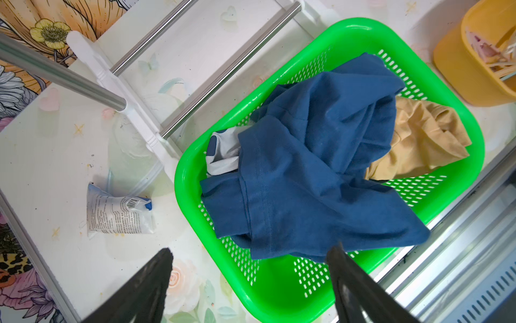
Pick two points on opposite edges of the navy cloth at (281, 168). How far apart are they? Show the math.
Actual size ~ 24.7 cm
Edges: (200, 183), (389, 149)
Apparent size = sqrt((389 - 200)**2 + (183 - 149)**2) = 192 px
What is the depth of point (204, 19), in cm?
38.3
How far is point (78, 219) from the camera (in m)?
0.360
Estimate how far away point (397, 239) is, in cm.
17.8
